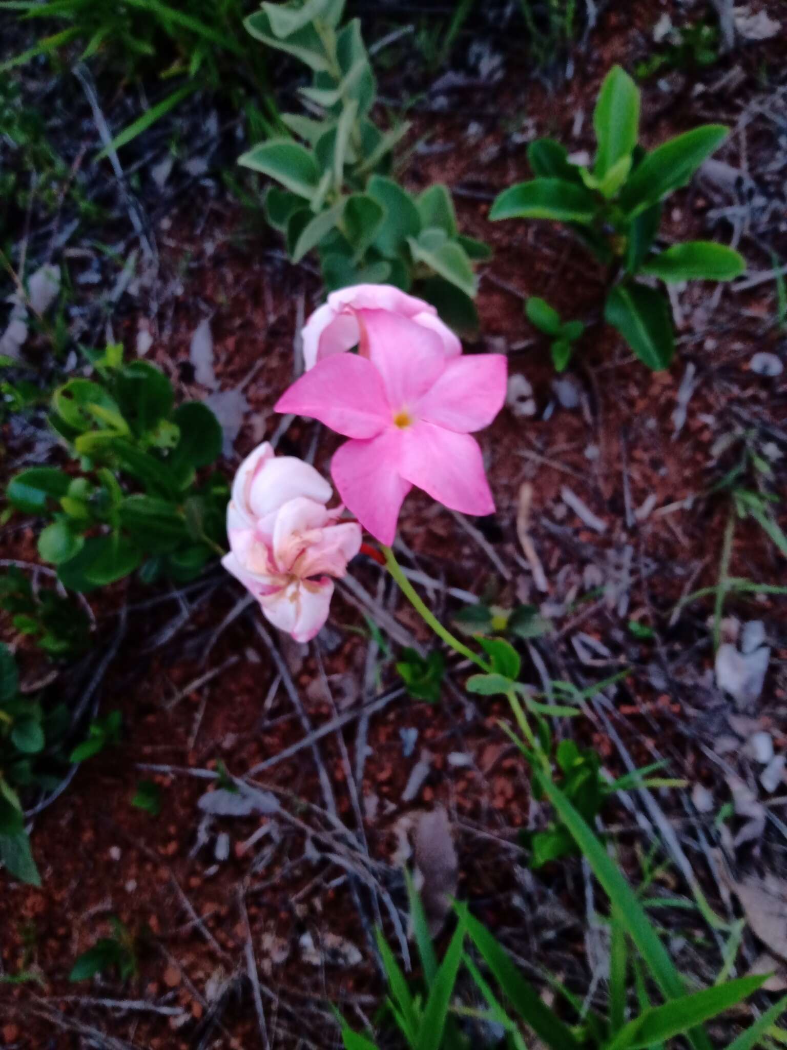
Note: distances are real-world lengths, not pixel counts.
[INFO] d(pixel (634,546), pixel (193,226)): 10 in
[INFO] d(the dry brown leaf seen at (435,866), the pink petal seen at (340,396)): 7 in
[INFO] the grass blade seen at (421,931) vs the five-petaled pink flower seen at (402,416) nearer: The five-petaled pink flower
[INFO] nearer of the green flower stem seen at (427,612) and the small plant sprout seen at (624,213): The green flower stem
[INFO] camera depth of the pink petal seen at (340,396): 11 in
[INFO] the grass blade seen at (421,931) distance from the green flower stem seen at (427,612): 5 in
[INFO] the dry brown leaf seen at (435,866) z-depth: 15 in
